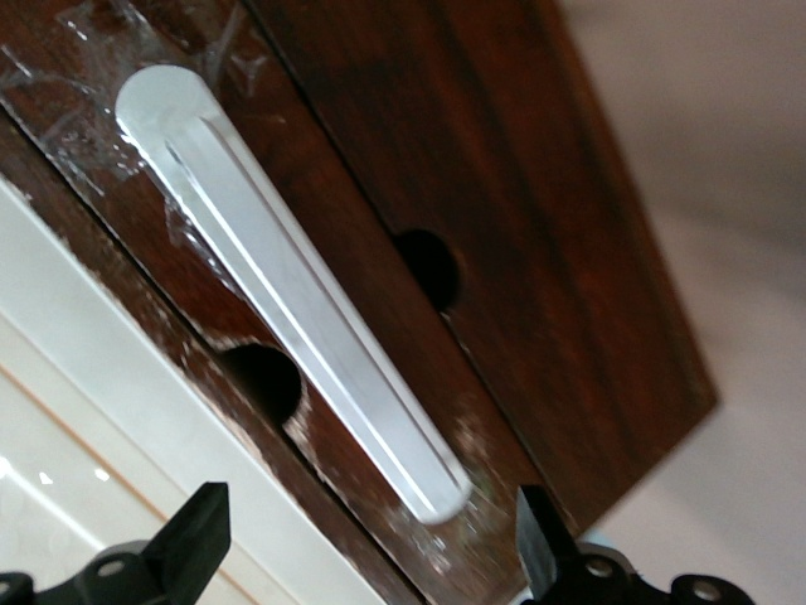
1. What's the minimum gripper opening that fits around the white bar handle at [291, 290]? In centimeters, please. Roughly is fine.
3 centimeters
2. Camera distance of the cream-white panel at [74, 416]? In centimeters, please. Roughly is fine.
18 centimeters
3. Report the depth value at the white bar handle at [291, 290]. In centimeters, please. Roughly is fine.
18 centimeters
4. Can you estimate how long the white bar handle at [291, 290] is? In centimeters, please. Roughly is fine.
22 centimeters
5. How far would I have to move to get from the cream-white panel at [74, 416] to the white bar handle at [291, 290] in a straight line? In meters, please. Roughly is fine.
0.09 meters
